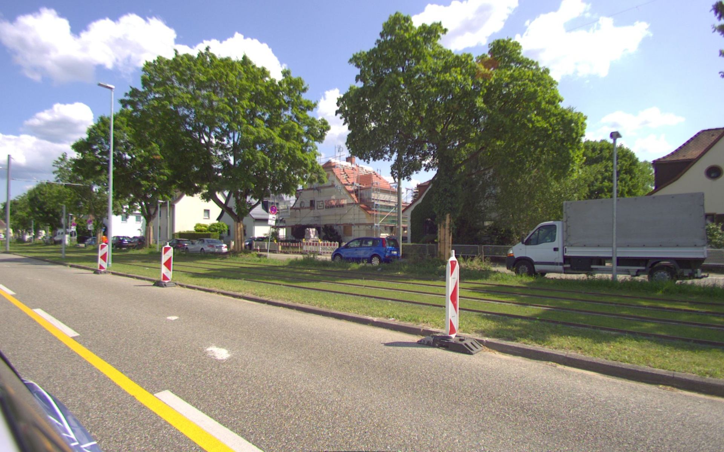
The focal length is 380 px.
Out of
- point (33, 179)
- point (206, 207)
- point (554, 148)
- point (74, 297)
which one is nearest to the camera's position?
point (74, 297)

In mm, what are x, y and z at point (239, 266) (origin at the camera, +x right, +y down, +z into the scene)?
(-6328, 2193, 20408)

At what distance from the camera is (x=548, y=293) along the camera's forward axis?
10144 mm

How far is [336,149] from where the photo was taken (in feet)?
128

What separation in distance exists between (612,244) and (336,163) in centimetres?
3338

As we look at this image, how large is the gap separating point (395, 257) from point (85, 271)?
1411cm

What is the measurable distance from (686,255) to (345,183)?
31.7 m

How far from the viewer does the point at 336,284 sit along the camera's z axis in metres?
12.1

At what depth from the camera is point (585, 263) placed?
42.0 feet

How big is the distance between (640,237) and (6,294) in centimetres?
1796

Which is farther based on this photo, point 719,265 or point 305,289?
point 719,265

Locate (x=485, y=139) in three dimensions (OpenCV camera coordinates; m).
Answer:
(4.81, -3.09, 14.06)

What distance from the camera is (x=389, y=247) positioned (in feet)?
61.9

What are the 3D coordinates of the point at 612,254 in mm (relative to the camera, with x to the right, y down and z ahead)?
(8351, 954, 12284)

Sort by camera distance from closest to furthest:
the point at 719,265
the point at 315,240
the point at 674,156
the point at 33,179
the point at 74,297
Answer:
the point at 74,297
the point at 719,265
the point at 674,156
the point at 315,240
the point at 33,179

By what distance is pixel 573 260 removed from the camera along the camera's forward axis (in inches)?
513

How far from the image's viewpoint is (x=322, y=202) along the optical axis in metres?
39.8

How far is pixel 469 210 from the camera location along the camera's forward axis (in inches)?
941

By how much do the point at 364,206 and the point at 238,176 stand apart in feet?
55.6

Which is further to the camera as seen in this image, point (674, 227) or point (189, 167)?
point (189, 167)

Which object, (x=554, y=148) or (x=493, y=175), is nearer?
(x=554, y=148)

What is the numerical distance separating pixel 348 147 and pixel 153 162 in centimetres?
2672

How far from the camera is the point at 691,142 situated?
24.0 m
